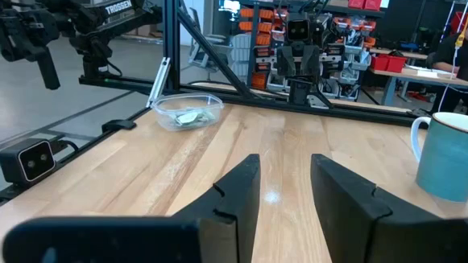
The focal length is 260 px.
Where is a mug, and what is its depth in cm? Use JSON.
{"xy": [464, 142], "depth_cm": 36.3}
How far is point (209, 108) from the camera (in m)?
0.581
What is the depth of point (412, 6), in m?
3.585
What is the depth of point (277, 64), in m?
0.528
